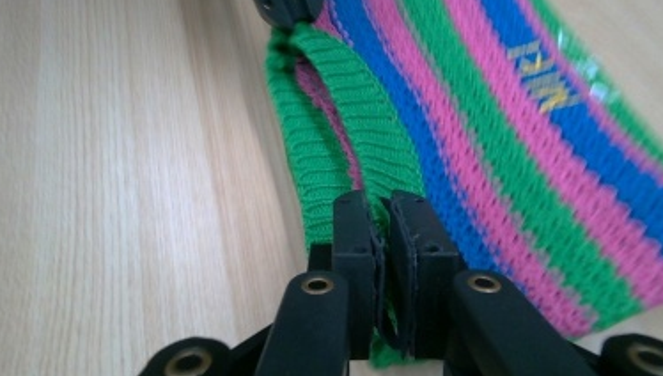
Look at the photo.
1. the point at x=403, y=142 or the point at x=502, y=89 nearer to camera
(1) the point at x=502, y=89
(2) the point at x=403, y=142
(2)
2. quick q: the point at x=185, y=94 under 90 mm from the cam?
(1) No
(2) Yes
(1)
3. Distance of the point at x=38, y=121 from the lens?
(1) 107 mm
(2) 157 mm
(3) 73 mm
(2)
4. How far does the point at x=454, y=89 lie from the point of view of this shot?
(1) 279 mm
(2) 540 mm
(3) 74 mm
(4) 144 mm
(4)
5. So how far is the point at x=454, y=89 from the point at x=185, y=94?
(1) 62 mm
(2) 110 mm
(2)
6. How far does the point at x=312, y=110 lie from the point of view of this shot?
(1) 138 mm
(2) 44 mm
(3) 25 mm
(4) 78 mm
(1)
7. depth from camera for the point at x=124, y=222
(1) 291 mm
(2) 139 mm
(2)
